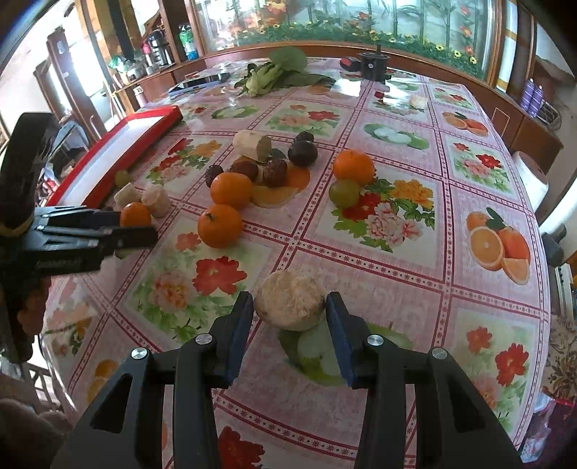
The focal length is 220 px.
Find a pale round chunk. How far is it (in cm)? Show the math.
Location: (289, 300)
Edges: (255, 291), (323, 310)
Span in pixels = √((323 - 255)² + (310 - 291)²) = 71 px
Real span ≈ 3.6 cm
Distance = focal length · real span / span in pixels = 220 · 3.6 / 71 = 11.2 cm
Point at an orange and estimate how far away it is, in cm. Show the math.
Location: (219, 225)
Edges: (206, 209), (233, 242)
Span in pixels = √((233 - 206)² + (242 - 209)²) = 43 px
Real span ≈ 3.1 cm
Distance = focal length · real span / span in pixels = 220 · 3.1 / 43 = 15.9 cm
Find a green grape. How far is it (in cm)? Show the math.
Location: (343, 192)
Edges: (344, 179), (344, 208)
Span in pixels = 208 - 179 = 29 px
Real span ≈ 2.2 cm
Distance = focal length · real span / span in pixels = 220 · 2.2 / 29 = 16.7 cm
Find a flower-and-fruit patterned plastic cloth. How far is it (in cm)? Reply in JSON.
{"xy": [437, 256], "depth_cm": 14.2}
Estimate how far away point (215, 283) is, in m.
0.154
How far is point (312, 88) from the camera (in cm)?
32.9
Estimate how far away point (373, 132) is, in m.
0.235
